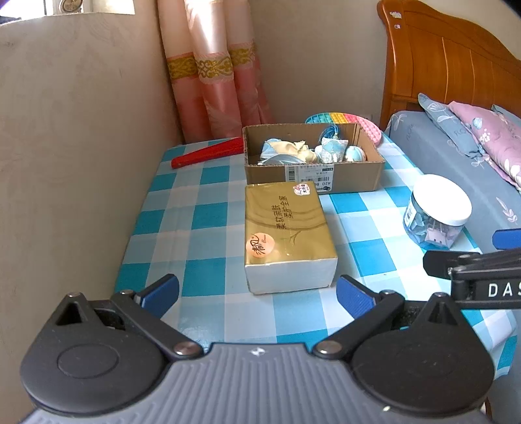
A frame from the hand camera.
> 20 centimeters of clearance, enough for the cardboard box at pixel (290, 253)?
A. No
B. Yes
B. Yes
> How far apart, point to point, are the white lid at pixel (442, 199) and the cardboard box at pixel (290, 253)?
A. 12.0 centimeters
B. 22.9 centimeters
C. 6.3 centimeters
B. 22.9 centimeters
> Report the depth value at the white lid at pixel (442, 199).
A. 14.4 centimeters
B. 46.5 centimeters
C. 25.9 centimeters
C. 25.9 centimeters
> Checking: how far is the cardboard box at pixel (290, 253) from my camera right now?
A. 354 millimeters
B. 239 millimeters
B. 239 millimeters
